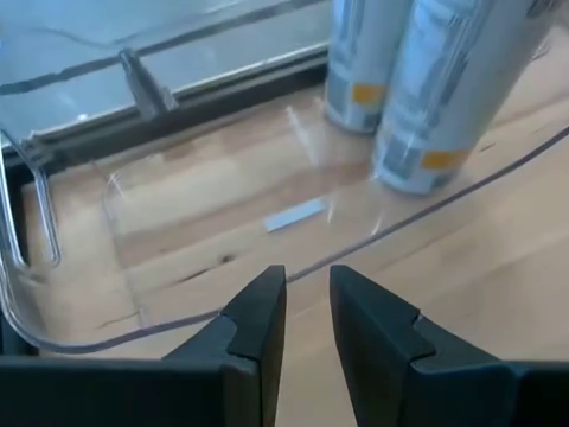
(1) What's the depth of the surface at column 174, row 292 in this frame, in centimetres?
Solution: 22.7
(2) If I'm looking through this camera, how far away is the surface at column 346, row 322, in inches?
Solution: 3.4
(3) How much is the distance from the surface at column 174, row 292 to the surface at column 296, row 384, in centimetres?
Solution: 8.8
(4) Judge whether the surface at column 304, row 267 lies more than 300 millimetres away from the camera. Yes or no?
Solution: no
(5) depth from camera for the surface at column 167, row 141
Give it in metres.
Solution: 0.283
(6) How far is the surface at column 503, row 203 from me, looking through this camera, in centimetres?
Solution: 25.1
